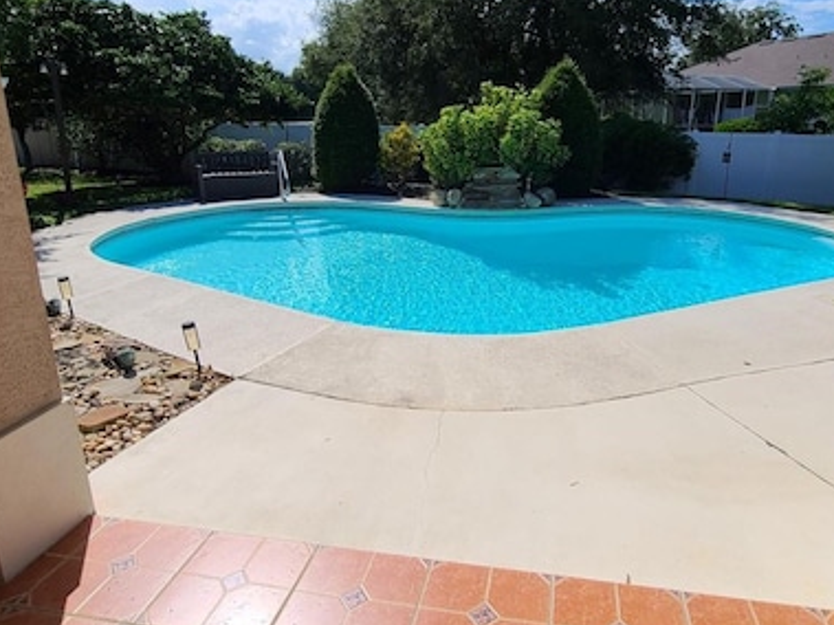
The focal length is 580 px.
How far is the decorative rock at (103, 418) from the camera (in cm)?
391.8
